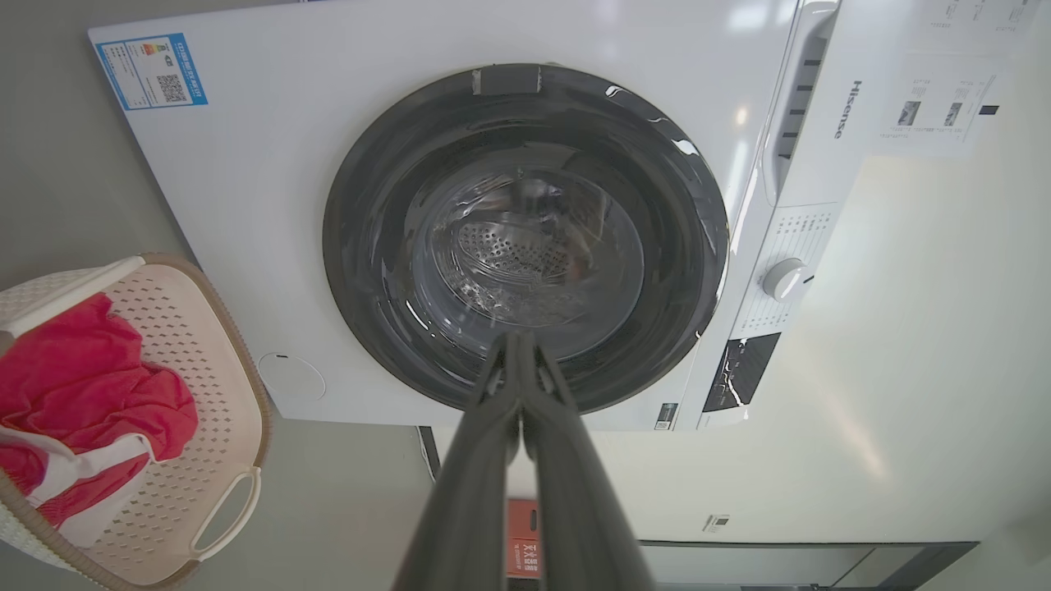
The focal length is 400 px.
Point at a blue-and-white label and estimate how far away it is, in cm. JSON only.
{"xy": [148, 62], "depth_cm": 39.7}
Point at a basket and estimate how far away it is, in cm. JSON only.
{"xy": [144, 555], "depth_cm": 37.7}
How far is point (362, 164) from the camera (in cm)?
41.9
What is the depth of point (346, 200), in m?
0.442
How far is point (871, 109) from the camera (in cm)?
37.9
